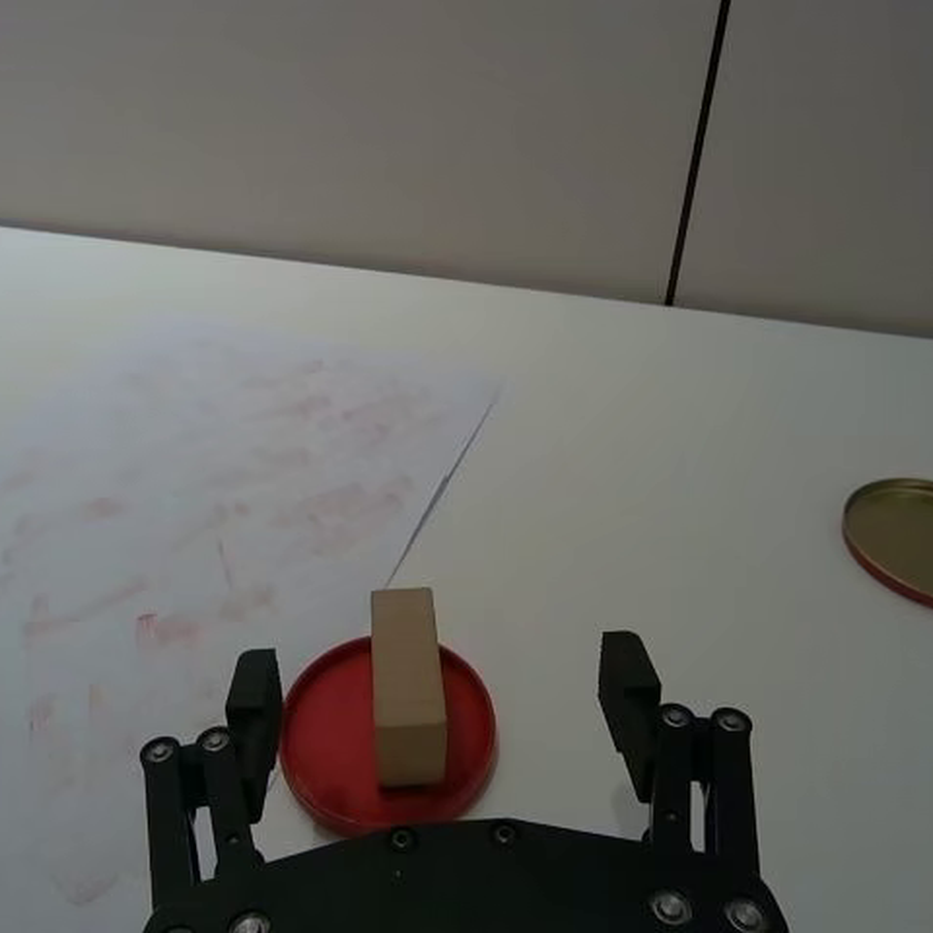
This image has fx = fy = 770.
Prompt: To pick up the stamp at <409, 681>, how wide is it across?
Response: about 0.7 in

